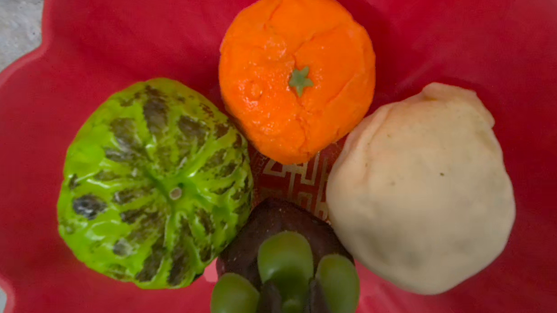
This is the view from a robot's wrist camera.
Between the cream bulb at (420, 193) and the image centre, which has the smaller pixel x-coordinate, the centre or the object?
The centre
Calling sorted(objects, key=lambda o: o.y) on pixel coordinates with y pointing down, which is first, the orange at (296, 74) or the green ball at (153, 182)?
The orange
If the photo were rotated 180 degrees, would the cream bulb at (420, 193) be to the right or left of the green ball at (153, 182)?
Left
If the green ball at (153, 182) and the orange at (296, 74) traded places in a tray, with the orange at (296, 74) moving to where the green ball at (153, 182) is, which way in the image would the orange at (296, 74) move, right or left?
Left
